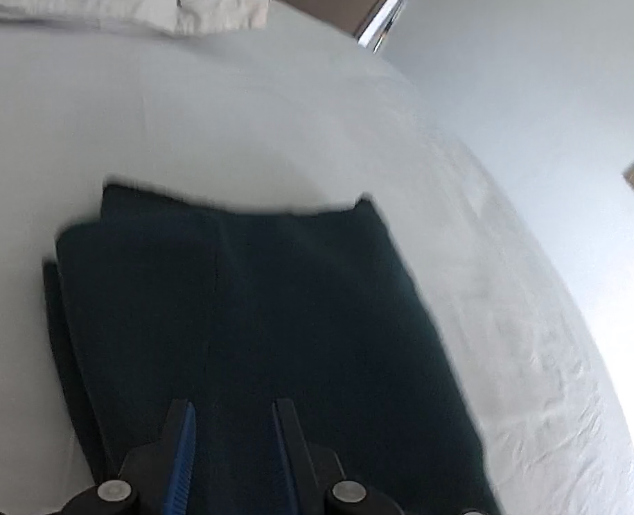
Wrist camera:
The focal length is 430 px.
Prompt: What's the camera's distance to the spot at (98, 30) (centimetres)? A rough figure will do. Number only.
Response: 40

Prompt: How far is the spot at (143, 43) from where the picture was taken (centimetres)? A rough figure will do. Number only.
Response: 43

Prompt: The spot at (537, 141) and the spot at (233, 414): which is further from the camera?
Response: spot at (537, 141)

